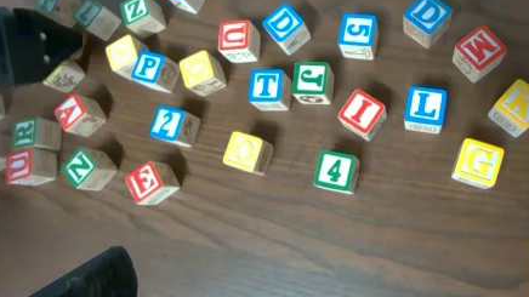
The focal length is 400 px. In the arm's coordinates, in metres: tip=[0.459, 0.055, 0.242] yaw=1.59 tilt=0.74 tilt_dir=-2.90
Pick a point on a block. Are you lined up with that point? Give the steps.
Block: pixel (517, 109)
Going straight down, the gripper lands at: (380, 252)
Offset right in the image ≈ 0.110 m
Offset up in the image ≈ 0.107 m
Image right, in the arm's axes = (cos(yaw), sin(yaw)) = (cos(1.59), sin(1.59)) = (-0.019, 1.000)
Image up, in the arm's axes = (-sin(yaw), cos(yaw)) = (-1.000, -0.019)
Move = offset right · image right + offset up · image up = 0.110 · (-0.019, 1.000) + 0.107 · (-1.000, -0.019) = (-0.109, 0.108) m
New position = tip + move = (0.459, 0.055) + (-0.109, 0.108) = (0.350, 0.163) m
Distance to move = √((-0.109)² + 0.108²) = 0.153 m
Lined up (within 0.02 m)? 0.153 ≥ 0.02, so no
